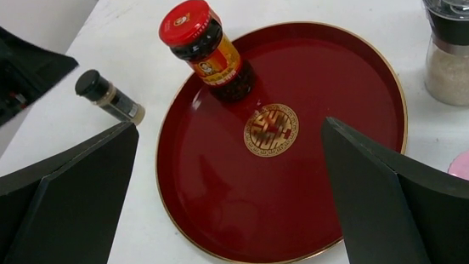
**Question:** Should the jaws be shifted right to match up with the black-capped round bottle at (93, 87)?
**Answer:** no

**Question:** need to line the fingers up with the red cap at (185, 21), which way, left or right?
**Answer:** The red cap at (185, 21)? left.

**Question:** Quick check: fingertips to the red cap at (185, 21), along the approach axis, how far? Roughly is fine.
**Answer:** About 206 mm, forward only.

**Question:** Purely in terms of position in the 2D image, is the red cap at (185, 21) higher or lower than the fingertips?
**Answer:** The red cap at (185, 21) is higher in the 2D image.

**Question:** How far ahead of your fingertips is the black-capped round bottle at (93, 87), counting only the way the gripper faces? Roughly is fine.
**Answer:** Approximately 204 mm.

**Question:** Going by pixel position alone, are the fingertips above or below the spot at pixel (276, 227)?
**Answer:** The fingertips appear above the spot at pixel (276, 227) in the shot.

